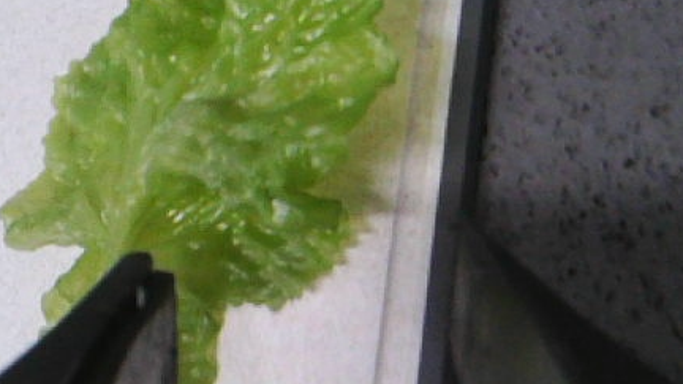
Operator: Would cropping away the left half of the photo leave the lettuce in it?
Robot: No
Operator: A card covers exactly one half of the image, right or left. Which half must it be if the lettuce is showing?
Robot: Right
